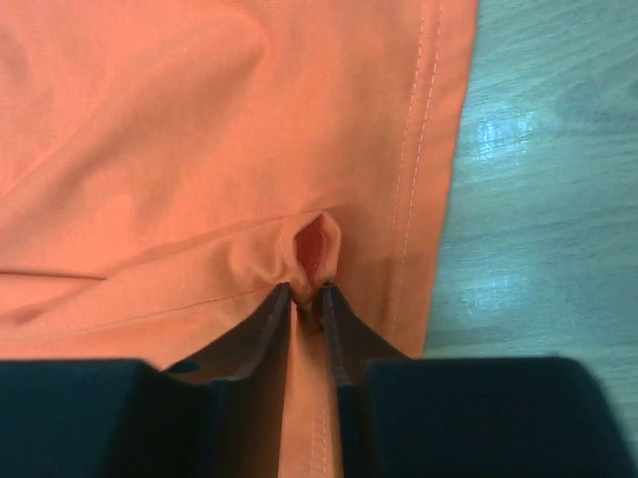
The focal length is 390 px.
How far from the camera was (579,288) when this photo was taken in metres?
0.140

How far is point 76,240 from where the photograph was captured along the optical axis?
178mm

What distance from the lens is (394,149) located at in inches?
5.62

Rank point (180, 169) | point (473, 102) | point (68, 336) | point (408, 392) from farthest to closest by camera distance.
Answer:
1. point (68, 336)
2. point (180, 169)
3. point (473, 102)
4. point (408, 392)

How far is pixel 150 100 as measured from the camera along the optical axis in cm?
15.2

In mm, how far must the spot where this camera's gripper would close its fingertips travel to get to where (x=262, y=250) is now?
25

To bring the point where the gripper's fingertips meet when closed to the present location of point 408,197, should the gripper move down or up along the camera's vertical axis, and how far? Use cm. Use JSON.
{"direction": "up", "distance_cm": 3.6}

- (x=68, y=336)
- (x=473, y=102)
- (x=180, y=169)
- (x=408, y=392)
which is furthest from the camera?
(x=68, y=336)

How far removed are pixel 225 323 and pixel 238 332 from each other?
7.3 cm

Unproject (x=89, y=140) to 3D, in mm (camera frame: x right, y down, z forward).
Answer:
(-96, -41, 160)

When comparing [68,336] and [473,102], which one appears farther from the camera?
[68,336]

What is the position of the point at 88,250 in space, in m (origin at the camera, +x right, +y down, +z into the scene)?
(-0.107, 0.004, 0.178)

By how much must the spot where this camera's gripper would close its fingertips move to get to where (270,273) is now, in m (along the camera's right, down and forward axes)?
(-0.014, -0.007, 0.007)

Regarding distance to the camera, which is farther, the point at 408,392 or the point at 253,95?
the point at 253,95

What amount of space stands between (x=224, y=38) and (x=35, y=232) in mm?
125

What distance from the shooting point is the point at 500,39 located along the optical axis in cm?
13.1

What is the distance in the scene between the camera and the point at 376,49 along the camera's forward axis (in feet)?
0.445

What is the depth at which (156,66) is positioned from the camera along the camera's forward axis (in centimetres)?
15.0

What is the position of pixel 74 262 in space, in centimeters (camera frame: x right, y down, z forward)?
(-11.6, 1.0, 18.1)

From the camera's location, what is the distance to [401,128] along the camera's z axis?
141 millimetres

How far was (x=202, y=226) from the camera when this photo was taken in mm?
165

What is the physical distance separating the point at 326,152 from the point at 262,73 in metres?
0.039

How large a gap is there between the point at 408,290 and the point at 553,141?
7.3 centimetres

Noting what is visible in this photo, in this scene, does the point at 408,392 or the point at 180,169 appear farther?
the point at 180,169

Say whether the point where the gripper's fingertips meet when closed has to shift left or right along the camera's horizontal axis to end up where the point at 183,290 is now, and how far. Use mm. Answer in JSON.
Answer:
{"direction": "left", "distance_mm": 52}

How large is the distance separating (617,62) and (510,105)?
0.033 m

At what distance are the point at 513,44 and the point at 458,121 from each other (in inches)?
1.19
